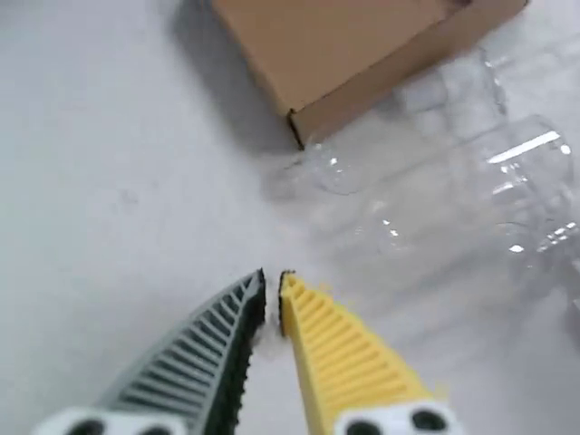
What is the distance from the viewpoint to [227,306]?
4.37 inches

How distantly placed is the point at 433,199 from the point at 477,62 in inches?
3.17

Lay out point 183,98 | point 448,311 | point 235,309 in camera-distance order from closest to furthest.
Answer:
point 235,309 < point 448,311 < point 183,98

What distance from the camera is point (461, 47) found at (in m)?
0.226

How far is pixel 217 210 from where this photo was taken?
240mm

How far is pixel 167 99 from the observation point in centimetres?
26.0

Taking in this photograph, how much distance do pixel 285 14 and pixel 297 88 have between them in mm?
51

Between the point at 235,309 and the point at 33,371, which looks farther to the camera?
the point at 33,371

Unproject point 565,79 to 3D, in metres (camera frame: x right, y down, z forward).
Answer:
(0.150, -0.076, 0.224)

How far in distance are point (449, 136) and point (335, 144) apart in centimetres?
6.1

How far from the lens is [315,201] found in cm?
22.9

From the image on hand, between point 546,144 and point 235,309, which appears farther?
point 546,144

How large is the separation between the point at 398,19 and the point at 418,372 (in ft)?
0.646

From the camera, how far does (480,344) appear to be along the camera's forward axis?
0.666ft

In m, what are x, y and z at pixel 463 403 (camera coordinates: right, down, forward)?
(0.084, 0.090, 0.200)

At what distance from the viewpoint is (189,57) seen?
26.2 cm

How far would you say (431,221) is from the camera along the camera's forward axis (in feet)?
0.712

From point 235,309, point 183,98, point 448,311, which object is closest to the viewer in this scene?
point 235,309

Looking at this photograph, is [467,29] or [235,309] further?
[467,29]

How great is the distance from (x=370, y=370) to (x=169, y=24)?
0.259 meters

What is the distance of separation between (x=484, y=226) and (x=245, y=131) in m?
0.143

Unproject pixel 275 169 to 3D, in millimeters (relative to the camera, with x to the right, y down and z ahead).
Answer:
(-9, -28, 237)

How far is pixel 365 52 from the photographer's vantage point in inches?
9.54
